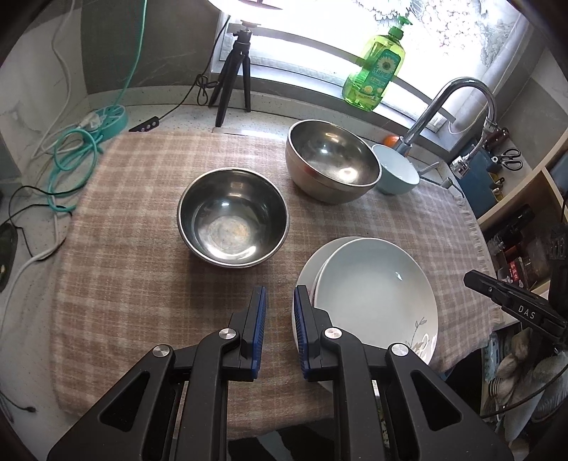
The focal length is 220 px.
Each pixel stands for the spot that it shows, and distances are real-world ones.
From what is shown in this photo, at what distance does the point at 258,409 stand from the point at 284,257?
181 mm

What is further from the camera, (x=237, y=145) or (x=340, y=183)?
(x=237, y=145)

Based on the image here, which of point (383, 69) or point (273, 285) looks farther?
point (383, 69)

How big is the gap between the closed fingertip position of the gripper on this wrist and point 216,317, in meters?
0.115

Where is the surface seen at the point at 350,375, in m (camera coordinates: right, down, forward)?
(0.022, 0.043, 0.055)

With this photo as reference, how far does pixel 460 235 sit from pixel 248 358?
591mm

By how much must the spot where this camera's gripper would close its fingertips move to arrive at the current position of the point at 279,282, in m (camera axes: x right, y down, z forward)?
(0.000, 0.019, 0.117)

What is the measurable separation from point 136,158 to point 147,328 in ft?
0.825

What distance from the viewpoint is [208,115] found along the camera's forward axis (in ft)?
1.368

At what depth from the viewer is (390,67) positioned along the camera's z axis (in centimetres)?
34.0

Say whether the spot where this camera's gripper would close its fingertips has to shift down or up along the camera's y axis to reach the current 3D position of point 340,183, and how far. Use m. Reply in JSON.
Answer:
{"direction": "up", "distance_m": 0.097}

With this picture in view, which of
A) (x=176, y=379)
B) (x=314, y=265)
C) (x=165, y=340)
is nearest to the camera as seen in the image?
(x=176, y=379)

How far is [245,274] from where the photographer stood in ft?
0.791

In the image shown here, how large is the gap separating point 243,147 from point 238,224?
0.164 m

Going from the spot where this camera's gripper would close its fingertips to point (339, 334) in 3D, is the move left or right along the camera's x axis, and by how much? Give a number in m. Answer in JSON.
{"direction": "right", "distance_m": 0.023}

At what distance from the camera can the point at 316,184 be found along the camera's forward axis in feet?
0.865

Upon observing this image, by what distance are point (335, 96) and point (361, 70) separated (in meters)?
0.101

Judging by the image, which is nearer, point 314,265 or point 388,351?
point 388,351

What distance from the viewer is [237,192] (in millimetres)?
246

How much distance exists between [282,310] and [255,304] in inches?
5.56

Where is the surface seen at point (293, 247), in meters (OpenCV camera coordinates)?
(0.017, 0.015, 0.273)

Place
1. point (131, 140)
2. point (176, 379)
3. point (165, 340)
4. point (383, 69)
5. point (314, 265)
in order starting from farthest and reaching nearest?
point (383, 69) > point (131, 140) > point (314, 265) > point (165, 340) > point (176, 379)

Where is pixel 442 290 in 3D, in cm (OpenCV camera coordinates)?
(30.5, 10.3, 31.7)

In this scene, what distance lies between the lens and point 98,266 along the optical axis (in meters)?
0.190

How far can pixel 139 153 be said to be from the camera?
27.9cm

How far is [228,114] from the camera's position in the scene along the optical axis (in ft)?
1.429

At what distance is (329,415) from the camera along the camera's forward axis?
18.2cm
